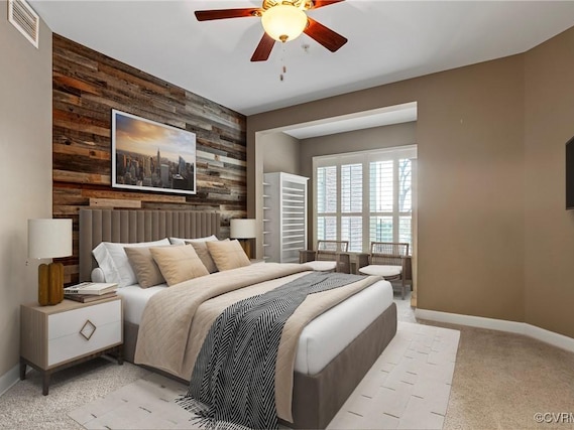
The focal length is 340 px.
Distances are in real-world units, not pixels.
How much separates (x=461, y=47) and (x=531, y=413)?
3.19 metres

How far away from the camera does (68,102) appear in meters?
3.09

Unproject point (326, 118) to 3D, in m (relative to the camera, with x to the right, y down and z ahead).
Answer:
(0.54, -1.36, 4.75)

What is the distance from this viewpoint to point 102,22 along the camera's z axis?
2.86 metres

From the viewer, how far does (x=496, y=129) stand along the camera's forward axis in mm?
3717

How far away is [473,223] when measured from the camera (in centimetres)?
386

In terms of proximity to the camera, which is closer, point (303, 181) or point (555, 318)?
point (555, 318)

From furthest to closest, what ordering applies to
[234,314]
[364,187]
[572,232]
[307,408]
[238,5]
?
[364,187]
[572,232]
[238,5]
[234,314]
[307,408]

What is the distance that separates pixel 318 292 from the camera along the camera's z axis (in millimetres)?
2728

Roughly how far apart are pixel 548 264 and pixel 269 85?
3617 millimetres

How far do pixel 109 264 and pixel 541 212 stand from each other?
13.8 ft

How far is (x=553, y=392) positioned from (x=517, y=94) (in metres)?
2.82

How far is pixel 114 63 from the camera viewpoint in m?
3.52

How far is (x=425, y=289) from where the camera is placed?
415cm

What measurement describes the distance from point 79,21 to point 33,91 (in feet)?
2.38

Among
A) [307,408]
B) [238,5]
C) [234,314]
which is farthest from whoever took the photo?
[238,5]

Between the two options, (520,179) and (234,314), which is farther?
(520,179)

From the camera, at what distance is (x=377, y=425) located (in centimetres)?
198

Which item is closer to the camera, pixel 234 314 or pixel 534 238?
pixel 234 314

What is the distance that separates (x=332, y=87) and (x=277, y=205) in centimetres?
222

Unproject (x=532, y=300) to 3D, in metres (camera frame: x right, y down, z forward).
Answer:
(2.50, 0.88, 3.54)

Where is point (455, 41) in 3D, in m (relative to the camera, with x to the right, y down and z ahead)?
(1.63, -1.68, 3.33)

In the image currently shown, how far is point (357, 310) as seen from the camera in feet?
8.34
